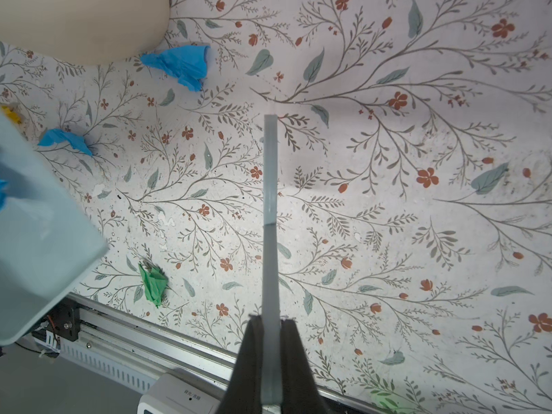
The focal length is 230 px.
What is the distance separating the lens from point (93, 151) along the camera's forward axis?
348 mm

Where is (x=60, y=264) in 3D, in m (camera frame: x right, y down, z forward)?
(-0.134, 0.033, 0.143)

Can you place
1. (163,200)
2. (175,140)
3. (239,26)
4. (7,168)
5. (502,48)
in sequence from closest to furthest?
1. (7,168)
2. (502,48)
3. (239,26)
4. (175,140)
5. (163,200)

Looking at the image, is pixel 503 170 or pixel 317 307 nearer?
pixel 503 170

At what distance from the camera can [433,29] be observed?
20.9cm

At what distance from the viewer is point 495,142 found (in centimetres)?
21.0

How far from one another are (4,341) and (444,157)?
0.363 meters

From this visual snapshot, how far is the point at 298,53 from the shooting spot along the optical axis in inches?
9.62

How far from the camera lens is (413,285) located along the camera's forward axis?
24.9 cm

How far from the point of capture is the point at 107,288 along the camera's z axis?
1.266 ft

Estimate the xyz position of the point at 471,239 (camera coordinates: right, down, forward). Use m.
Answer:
(0.189, 0.030, 0.227)

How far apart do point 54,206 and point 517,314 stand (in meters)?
0.383

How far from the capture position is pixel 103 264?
1.248ft

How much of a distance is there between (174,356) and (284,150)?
34.2 centimetres

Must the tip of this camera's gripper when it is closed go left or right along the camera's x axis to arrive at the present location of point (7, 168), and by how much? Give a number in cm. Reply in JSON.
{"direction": "left", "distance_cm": 15.4}

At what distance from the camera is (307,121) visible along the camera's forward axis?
0.830 feet

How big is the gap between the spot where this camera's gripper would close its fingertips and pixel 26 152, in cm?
15.7

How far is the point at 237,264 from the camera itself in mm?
307

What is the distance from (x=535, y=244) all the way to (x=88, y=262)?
1.156 ft

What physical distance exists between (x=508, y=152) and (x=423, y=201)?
0.254 ft

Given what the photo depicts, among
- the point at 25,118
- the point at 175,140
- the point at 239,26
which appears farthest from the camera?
the point at 25,118

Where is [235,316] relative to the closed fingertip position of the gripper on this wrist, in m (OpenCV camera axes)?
(-0.054, 0.092, 0.225)

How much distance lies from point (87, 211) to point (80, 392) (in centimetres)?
34.7

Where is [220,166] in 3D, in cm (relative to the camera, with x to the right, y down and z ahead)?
(-7.0, -4.9, 29.1)

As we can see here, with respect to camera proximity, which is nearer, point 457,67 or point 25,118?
point 457,67

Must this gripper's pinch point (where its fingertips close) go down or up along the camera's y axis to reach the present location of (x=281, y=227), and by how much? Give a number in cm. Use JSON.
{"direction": "up", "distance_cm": 2.5}

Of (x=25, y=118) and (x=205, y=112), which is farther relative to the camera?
(x=25, y=118)
